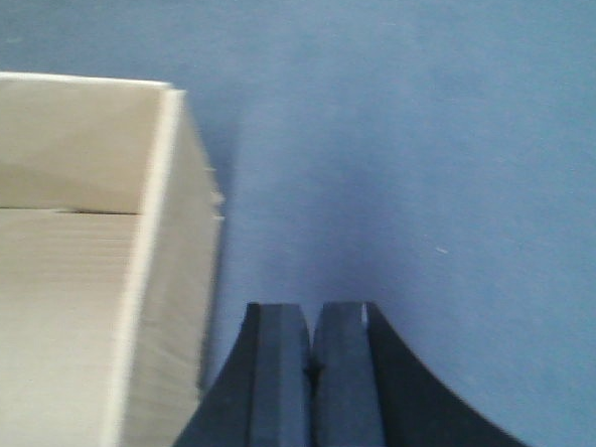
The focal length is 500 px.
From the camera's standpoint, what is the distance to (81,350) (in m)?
0.392

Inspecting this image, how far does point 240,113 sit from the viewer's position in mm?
530

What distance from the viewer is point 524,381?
39.8 cm

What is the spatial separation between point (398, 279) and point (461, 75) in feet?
0.842

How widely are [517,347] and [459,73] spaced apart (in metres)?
0.301

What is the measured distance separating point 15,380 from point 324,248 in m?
0.261

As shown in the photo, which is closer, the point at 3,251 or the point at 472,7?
the point at 3,251

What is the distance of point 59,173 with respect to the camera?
387mm

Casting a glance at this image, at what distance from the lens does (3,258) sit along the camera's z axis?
0.421 meters

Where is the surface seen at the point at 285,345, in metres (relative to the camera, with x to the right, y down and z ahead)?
(-0.002, 0.023, 0.096)

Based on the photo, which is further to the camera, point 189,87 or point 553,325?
point 189,87

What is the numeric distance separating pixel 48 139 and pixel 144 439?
0.221 meters

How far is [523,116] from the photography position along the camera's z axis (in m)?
0.519

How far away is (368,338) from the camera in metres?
0.096

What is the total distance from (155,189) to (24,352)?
0.215 m

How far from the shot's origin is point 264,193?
0.481 m

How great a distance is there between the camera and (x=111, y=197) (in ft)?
1.379

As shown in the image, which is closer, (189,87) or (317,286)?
(317,286)

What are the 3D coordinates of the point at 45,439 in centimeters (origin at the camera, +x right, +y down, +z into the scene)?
(-17.6, 15.1, 36.1)

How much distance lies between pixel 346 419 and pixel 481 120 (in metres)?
0.495

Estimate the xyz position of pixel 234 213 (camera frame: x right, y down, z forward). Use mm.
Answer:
(-60, -9, 470)
